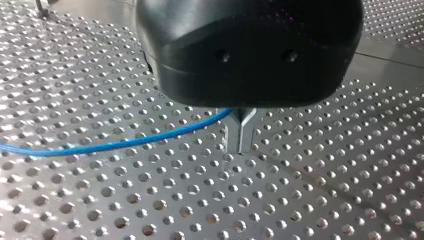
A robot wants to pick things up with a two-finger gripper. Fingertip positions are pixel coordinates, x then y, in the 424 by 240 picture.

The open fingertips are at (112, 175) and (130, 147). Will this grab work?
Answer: Yes

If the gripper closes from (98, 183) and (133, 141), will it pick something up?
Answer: Yes

